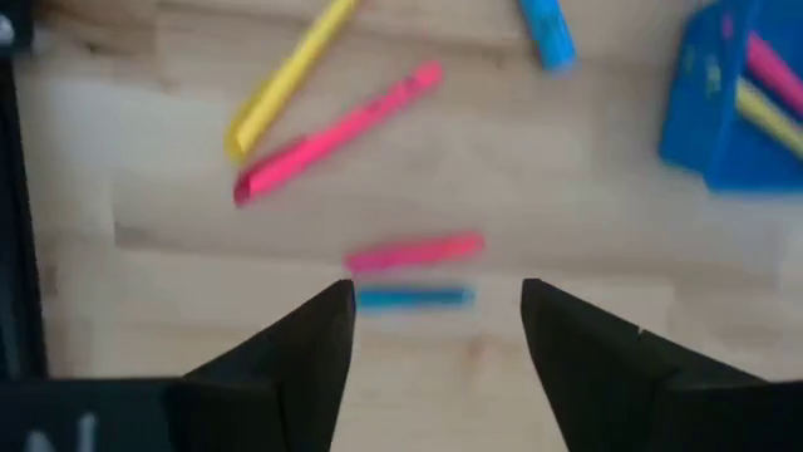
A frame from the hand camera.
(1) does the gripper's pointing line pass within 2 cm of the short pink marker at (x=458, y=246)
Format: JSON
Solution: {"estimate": false}
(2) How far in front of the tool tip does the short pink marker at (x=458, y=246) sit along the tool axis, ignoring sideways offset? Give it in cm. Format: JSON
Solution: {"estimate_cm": 14.0}
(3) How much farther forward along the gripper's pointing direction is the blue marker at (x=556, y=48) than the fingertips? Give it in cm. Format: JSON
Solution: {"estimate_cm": 14.5}
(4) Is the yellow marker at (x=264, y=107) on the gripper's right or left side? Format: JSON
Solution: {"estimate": "left"}
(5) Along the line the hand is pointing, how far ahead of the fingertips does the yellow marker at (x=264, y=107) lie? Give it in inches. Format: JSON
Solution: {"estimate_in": 5.1}
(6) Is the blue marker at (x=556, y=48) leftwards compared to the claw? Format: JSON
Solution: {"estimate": false}
